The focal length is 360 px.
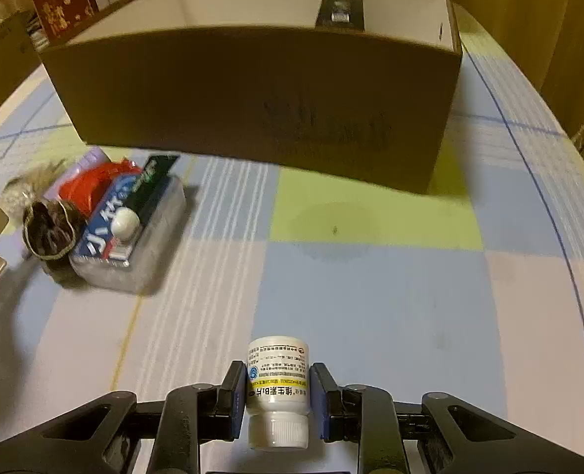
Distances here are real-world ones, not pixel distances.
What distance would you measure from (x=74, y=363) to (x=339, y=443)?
164 millimetres

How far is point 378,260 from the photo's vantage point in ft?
0.747

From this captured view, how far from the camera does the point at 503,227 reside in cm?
24.1

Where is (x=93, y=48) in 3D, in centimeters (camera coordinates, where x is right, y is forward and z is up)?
(-15.2, 23.4, 15.5)

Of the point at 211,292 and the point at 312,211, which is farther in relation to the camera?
the point at 312,211

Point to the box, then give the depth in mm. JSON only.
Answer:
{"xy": [259, 95], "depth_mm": 238}

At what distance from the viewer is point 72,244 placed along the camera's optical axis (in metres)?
0.206

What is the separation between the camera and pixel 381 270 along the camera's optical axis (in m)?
0.223

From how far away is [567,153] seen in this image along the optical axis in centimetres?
29.9

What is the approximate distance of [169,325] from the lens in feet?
0.676

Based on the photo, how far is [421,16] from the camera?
13.79 inches

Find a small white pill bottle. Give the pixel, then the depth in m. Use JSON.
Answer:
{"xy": [277, 386], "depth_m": 0.122}

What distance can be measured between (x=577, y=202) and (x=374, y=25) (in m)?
0.293

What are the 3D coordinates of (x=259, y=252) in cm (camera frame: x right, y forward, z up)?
(-2.1, 23.7, -1.0)

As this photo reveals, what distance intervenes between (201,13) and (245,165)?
0.300 metres

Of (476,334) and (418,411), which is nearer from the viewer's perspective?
(418,411)

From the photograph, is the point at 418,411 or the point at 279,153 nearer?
the point at 418,411

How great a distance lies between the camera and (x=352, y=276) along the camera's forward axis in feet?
0.727

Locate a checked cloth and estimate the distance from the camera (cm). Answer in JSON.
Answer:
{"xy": [378, 277], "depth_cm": 22.0}
